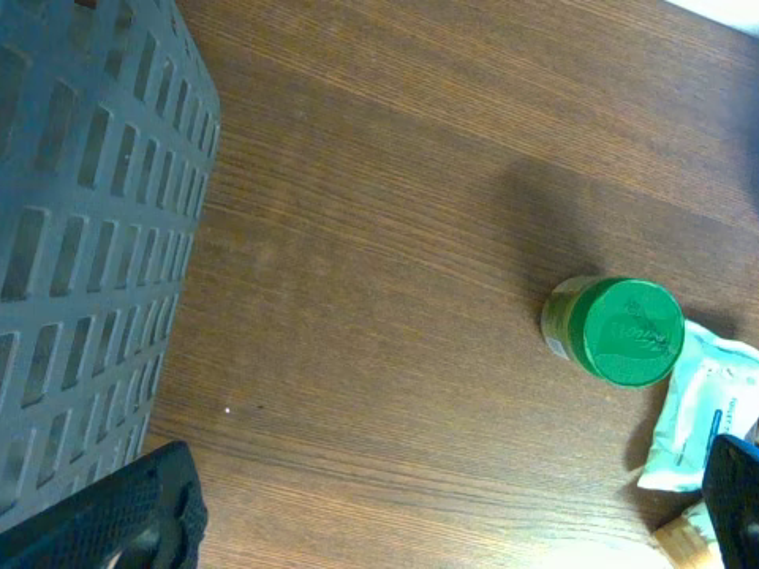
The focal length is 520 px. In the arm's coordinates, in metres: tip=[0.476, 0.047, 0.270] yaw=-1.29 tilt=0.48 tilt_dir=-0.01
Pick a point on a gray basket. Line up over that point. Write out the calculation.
Gray basket: at (83, 100)
Where the gripper would land: (395, 332)
Offset right in the picture ≈ -0.104 m
Offset up in the picture ≈ 0.089 m
Picture right, in the arm's axes = (cos(yaw), sin(yaw)) = (cos(-1.29), sin(-1.29)) = (0.277, -0.961)
Picture up, in the arm's axes = (-sin(yaw), cos(yaw)) = (0.961, 0.277)
Move = offset right · picture right + offset up · picture up = -0.104 · (0.277, -0.961) + 0.089 · (0.961, 0.277) = (0.057, 0.125) m
Target = tip + move = (0.476, 0.047) + (0.057, 0.125) = (0.533, 0.172) m
Distance to move = √(0.057² + 0.125²) = 0.137 m
Lined up before moving (within 0.02 m)? 0.137 ≥ 0.02, so no
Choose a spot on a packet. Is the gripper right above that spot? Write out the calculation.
Packet: at (726, 376)
Where the gripper would land: (395, 332)
Offset right in the picture ≈ 0.244 m
Offset up in the picture ≈ -0.032 m
Picture right, in the arm's axes = (cos(yaw), sin(yaw)) = (cos(-1.29), sin(-1.29)) = (0.277, -0.961)
Picture up, in the arm's axes = (-sin(yaw), cos(yaw)) = (0.961, 0.277)
Move = offset right · picture right + offset up · picture up = 0.244 · (0.277, -0.961) + (-0.032) · (0.961, 0.277) = (0.037, -0.243) m
Target = tip + move = (0.476, 0.047) + (0.037, -0.243) = (0.513, -0.196) m
Distance to move = √(0.037² + (-0.243)²) = 0.246 m
Lined up (within 0.02 m)? 0.246 ≥ 0.02, so no
